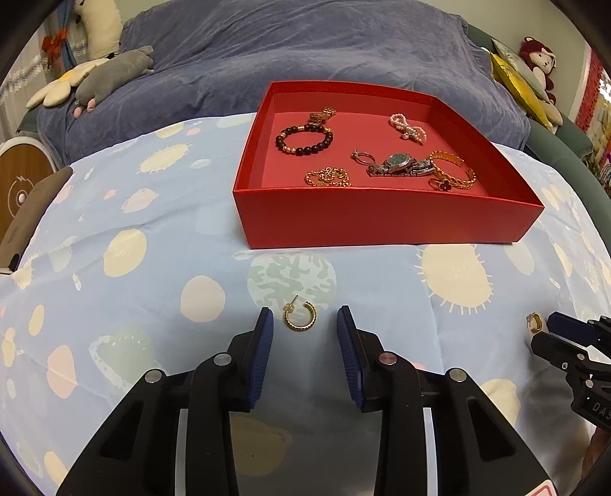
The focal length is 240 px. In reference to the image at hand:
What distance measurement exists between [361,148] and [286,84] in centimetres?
14.0

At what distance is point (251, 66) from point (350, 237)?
72.7 cm

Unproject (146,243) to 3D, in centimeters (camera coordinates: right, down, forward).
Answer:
(-12.3, -1.0, 15.2)

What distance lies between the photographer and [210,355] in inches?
4.40

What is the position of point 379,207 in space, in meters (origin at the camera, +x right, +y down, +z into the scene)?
(0.040, -0.027, 0.125)

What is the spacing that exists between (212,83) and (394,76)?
0.583 meters

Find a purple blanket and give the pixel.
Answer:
(305,50)

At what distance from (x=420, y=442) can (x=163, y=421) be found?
2.90 inches

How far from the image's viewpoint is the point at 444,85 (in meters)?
0.583

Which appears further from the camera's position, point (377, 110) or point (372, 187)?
point (377, 110)

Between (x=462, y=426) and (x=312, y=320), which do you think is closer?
(x=462, y=426)

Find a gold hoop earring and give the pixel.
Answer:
[300, 317]

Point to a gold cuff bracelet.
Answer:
(456,171)

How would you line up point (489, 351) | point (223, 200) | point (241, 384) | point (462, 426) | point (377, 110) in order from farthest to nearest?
1. point (377, 110)
2. point (223, 200)
3. point (489, 351)
4. point (241, 384)
5. point (462, 426)

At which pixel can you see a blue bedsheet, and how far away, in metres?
(152, 213), 0.169 metres

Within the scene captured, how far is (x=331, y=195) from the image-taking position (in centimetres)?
11.8

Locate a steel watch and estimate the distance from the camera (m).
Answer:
(401,164), 0.191 m

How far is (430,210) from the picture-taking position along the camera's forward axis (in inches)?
5.01

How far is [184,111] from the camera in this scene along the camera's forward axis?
0.577 metres

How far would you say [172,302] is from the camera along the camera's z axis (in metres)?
0.127

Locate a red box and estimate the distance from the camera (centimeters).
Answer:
(382,225), 13.9 centimeters

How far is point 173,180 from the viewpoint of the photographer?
195mm

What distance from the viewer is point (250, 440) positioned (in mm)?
87
